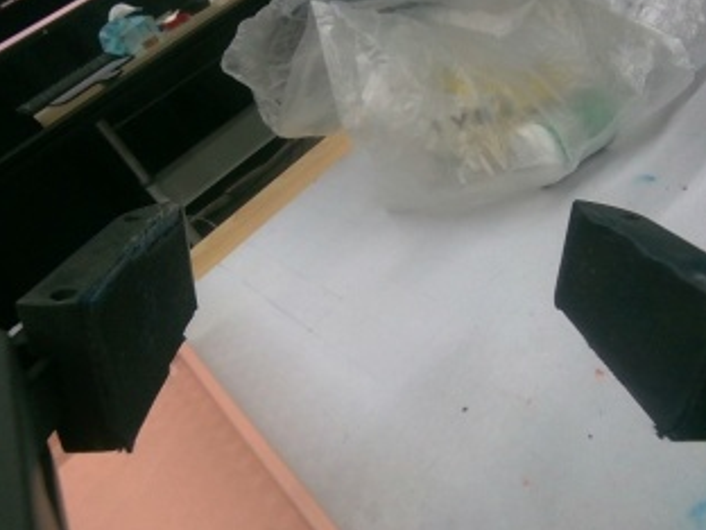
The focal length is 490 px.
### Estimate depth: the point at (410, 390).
0.257 meters

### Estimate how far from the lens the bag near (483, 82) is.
0.311 meters

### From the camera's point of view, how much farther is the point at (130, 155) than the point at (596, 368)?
1.281 meters

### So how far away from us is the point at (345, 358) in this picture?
0.291 meters

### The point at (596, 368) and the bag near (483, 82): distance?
0.187 meters

